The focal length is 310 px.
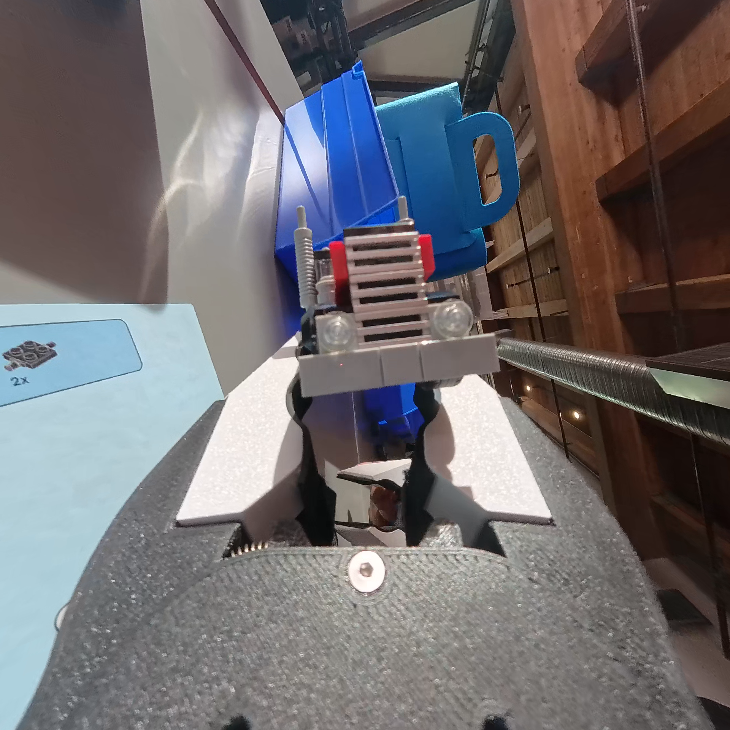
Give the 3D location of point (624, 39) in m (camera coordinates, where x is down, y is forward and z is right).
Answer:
(-2.925, 2.751, 2.331)

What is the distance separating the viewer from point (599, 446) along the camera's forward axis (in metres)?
3.736

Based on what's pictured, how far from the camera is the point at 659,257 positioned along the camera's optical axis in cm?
312.2

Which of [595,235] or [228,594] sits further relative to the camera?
[595,235]

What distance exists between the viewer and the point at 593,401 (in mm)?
3720

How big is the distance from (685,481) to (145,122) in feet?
16.086

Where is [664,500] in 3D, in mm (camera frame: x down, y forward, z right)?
(1503, 3387, 3315)

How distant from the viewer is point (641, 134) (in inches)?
117.63

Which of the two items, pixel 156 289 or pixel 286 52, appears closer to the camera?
pixel 156 289

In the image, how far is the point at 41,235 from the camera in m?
0.081

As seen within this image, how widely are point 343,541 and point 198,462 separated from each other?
0.181m

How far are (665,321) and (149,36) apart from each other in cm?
439.5

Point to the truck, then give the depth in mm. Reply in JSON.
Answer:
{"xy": [385, 312], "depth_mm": 78}

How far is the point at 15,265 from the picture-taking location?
0.243 feet

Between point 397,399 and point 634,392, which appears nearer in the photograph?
point 397,399

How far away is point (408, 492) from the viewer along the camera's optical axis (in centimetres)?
24.4

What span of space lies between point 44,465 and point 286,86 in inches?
20.79

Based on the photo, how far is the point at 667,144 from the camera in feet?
7.818
